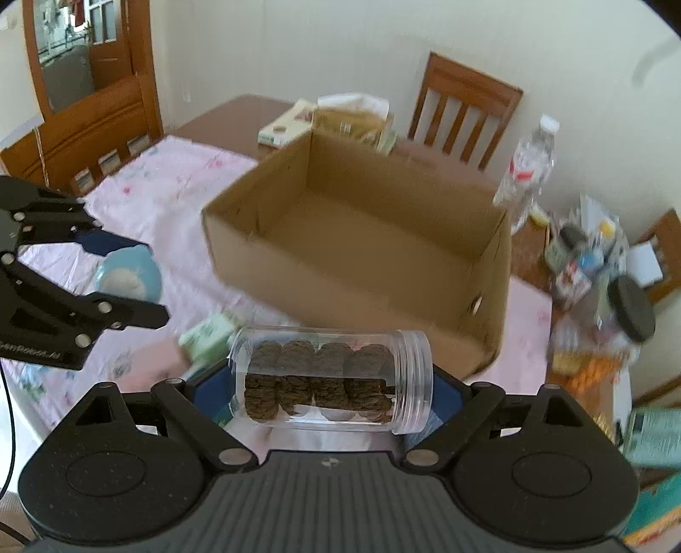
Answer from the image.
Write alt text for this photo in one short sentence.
A robot gripper holds a clear jar of dark brown items in front of an open box on a cluttered table.
depth of the spot at pixel [128, 277]
[cm] Round it. Answer in JSON.
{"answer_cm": 15}
how far is the spot at pixel [128, 277] from pixel [344, 213] in real life
[cm] Round it. Answer in JSON.
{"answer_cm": 34}
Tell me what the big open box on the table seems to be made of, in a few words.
Brown cardboard
In terms of distance from the camera, by what margin does pixel [296, 98] exceed pixel [306, 209]? [cm] Round it. Answer in JSON.
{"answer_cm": 89}
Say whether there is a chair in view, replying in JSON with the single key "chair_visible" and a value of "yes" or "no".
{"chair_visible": "yes"}
